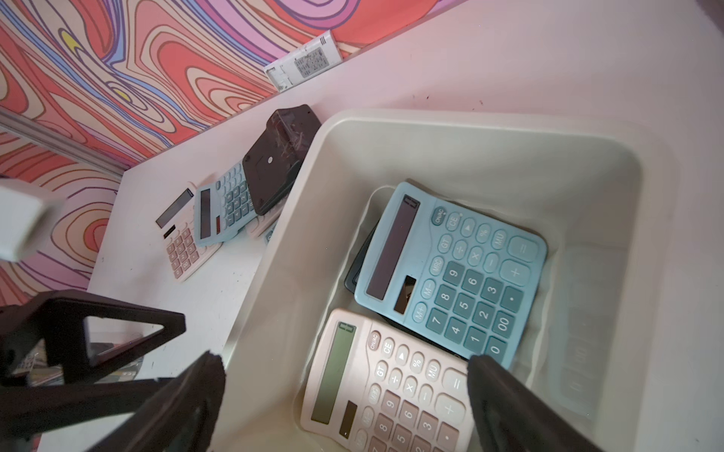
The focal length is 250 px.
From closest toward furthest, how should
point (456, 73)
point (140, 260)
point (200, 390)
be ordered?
1. point (200, 390)
2. point (456, 73)
3. point (140, 260)

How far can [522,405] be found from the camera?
6.8 centimetres

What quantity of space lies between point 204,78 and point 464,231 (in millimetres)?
583

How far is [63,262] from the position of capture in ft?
2.055

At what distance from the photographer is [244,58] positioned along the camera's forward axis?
496 millimetres

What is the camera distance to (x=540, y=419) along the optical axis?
6.3 cm

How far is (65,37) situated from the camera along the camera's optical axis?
0.449 m

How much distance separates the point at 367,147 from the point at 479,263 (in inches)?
5.63

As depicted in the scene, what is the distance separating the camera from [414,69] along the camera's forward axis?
0.391 meters

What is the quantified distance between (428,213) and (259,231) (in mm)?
282

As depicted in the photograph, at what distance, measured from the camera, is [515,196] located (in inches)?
8.31

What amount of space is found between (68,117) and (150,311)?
708 millimetres

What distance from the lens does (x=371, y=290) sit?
0.247 meters

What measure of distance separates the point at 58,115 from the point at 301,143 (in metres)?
0.673

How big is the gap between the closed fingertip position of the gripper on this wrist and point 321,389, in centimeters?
18.6

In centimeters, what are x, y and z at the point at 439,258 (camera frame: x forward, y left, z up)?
(23.9, -8.5, -2.9)

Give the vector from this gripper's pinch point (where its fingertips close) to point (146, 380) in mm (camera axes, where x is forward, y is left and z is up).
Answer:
(50, 117, -33)

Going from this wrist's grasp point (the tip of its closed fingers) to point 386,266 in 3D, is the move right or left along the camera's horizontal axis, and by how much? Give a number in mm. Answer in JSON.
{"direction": "right", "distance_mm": 36}

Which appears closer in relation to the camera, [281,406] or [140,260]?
[281,406]

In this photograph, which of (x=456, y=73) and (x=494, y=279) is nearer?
(x=494, y=279)

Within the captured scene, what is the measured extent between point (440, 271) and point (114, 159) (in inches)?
36.86

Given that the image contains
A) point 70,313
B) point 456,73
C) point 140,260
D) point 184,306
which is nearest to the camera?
point 70,313

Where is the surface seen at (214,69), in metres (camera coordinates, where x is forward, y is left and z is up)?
(0.513, 0.274, 0.297)

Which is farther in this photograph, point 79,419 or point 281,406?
point 281,406

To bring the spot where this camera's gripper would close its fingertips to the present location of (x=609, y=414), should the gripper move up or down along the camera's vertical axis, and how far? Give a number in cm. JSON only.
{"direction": "down", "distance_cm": 2.2}

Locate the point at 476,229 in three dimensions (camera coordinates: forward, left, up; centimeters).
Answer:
(23.8, -11.9, -0.3)

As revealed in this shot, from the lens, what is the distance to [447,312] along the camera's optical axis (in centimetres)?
22.4
